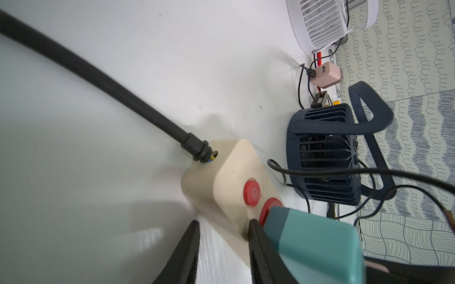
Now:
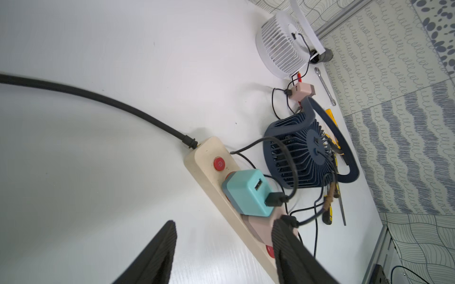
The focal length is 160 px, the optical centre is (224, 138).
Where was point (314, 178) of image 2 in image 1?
[353, 193]
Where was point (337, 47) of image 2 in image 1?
[353, 31]
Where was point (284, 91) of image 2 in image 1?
[307, 70]
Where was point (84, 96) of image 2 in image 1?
out of view
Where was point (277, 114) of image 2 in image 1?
[300, 98]
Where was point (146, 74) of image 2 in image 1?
out of view
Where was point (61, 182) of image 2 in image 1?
out of view
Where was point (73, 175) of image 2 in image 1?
out of view
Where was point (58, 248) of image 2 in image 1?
out of view
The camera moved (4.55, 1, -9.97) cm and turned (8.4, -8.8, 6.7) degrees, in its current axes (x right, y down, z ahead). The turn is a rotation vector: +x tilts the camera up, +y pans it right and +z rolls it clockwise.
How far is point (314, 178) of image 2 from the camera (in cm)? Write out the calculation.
In image 1: (353, 193)
Lens distortion: small
With the camera's turn undone = (353, 193) rotated by (-8.4, 8.8, -6.7) degrees = (419, 212)
Parallax in x = 419 - 314 = 105 px
Pixels from centre = 419 - 224 = 195 px
Depth = (focal length × move right - pixels from centre × move ahead) / parallax = (160 × 4.55 - 195 × (-9.97)) / 105 = (728 - (-1944.15)) / 105 = 2672.15 / 105 = 25.4 cm
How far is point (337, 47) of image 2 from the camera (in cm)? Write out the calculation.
In image 1: (353, 31)
Lens distortion: small, but non-square pixels can throw off triangulation
Depth ≈ 64.6 cm
